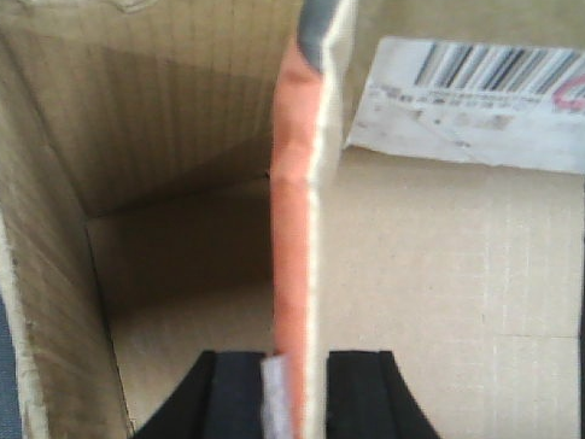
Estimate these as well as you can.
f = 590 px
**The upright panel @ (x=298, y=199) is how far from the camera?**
8.9 cm

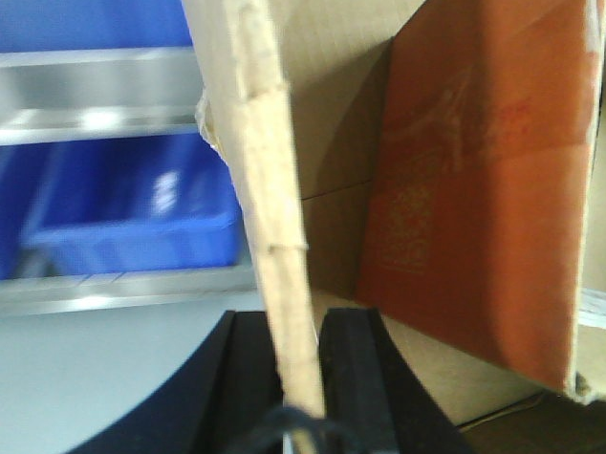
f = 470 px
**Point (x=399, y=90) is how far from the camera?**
27.6 cm

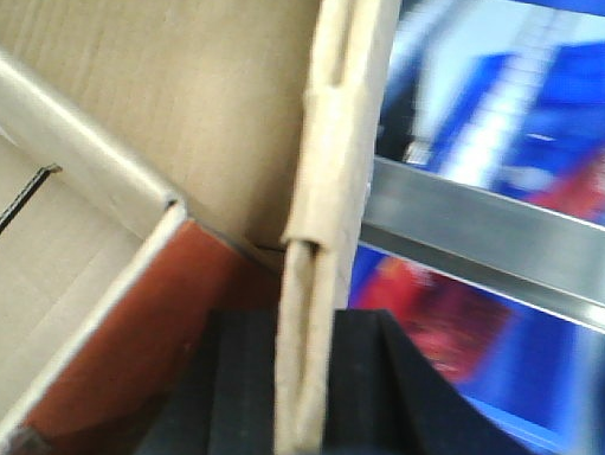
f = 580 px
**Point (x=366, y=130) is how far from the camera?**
11.4 cm

